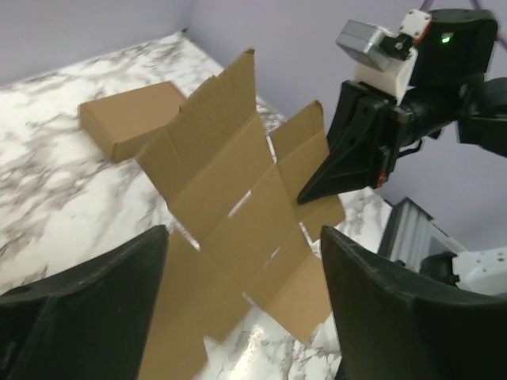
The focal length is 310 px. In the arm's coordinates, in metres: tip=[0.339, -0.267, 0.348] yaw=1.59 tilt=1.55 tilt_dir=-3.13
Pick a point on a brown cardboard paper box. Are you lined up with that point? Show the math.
Brown cardboard paper box: at (210, 161)
Going straight down, the gripper lands at: (174, 321)
Error right in the image ≈ -0.013 m (measured parallel to the ground, though from here the point appears right of the landing spot)
Error up in the image ≈ 0.077 m
Image right, in the arm's axes = (cos(yaw), sin(yaw)) = (cos(1.59), sin(1.59)) = (-0.019, 1.000)
Image up, in the arm's axes = (-sin(yaw), cos(yaw)) = (-1.000, -0.019)
Move = error right × image right + error up × image up = -0.013 × (-0.019, 1.000) + 0.077 × (-1.000, -0.019) = (-0.077, -0.014) m
New position = tip + move = (0.339, -0.267) + (-0.077, -0.014) = (0.262, -0.281) m
Length of the move = √((-0.077)² + (-0.014)²) = 0.078 m
Lined up (within 0.02 m)? 0.078 ≥ 0.02, so no
